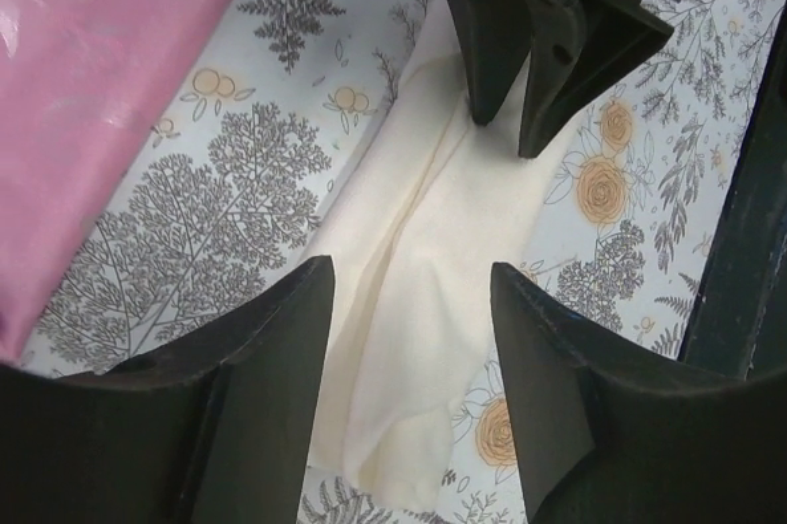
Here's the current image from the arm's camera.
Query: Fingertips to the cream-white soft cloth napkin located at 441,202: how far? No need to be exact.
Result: 10 cm
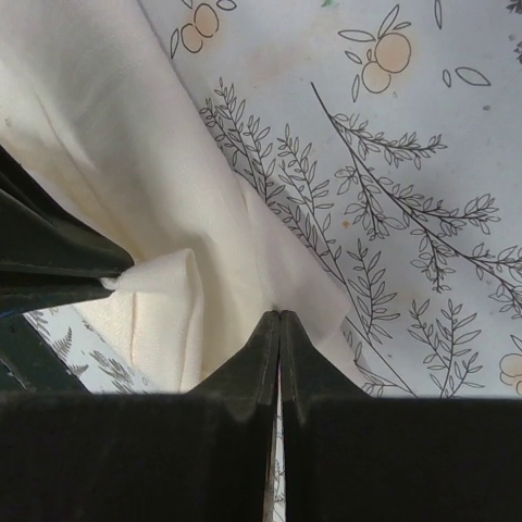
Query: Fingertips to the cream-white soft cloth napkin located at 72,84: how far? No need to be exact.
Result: 12 cm
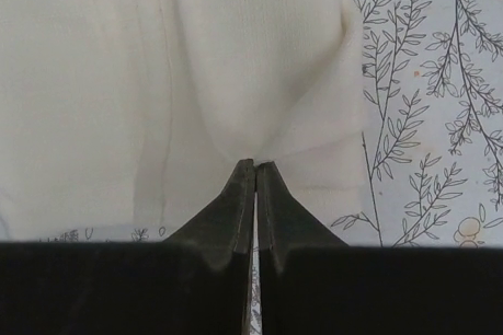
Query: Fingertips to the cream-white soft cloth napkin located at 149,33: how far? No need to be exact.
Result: 7 cm
